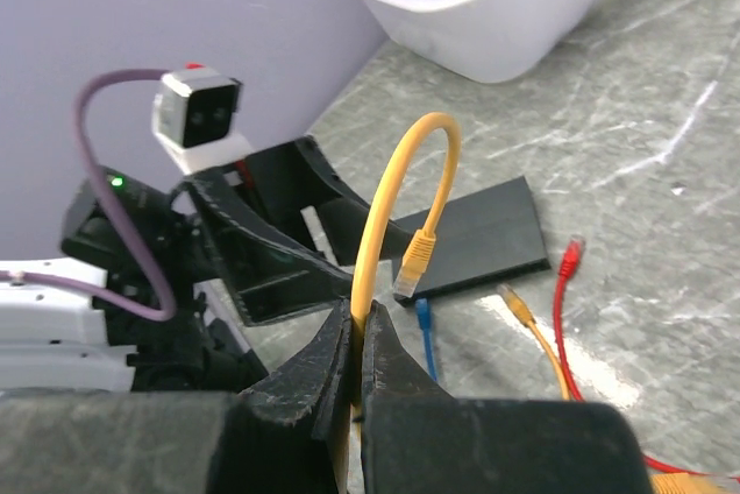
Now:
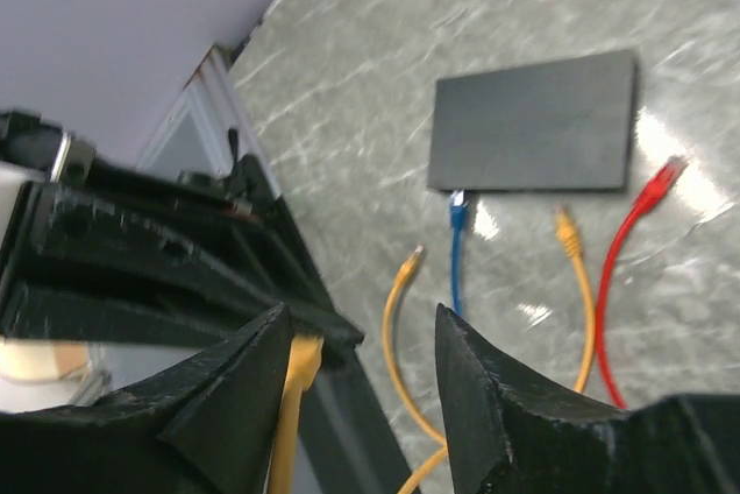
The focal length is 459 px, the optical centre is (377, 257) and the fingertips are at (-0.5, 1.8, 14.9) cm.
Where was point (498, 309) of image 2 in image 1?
[477, 388]
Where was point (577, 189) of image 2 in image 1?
[514, 269]
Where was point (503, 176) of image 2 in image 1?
[455, 273]
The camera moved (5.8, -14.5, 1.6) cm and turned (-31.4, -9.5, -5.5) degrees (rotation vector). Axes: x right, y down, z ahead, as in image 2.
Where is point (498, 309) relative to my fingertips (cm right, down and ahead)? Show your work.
In image 1: (477, 388)
Lens distortion: small
With the camera's turn undone = (477, 388) rotated by (31.4, 9.5, 5.5) degrees = (560, 143)
Disparity in y = 143 - 309 = -166 px
Pixels from centre = 143 - 257 = -114 px
Depth = (focal length · move down - pixels from centre · move ahead) / disparity = (459 · (-14.5) - (-114) · 1.6) / (-166) = (-6655.5 - (-182.4)) / (-166) = -6473.1 / (-166) = 39.0 cm
Right of the camera = (x - centre x) · depth / focal length = (498 - 377) · 39.0 / 459 = 10.3 cm
Down from the camera = (y - centre y) · depth / focal length = (309 - 257) · 39.0 / 459 = 4.4 cm
Offset = (right, down, depth) - fingertips = (10.3, 4.4, 39.0) - (-0.5, 1.8, 14.9) = (10.8, 2.6, 24.1) cm
Between the fingers? no
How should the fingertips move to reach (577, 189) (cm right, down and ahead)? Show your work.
In image 1: (514, 269)
Lens distortion: small
With the camera's turn undone = (514, 269) rotated by (31.4, 9.5, 5.5) degrees = (644, 5)
Disparity in y = 5 - 189 = -184 px
Pixels from centre = 5 - 257 = -252 px
Depth = (focal length · move down - pixels from centre · move ahead) / disparity = (459 · (-14.5) - (-252) · 1.6) / (-184) = (-6655.5 - (-403.2)) / (-184) = -6252.3 / (-184) = 34.0 cm
Right of the camera ≈ 15.0 cm
Down from the camera ≈ -5.1 cm
Offset = (right, down, depth) - fingertips = (15.0, -5.1, 34.0) - (-0.5, 1.8, 14.9) = (15.5, -6.9, 19.1) cm
Between the fingers? no
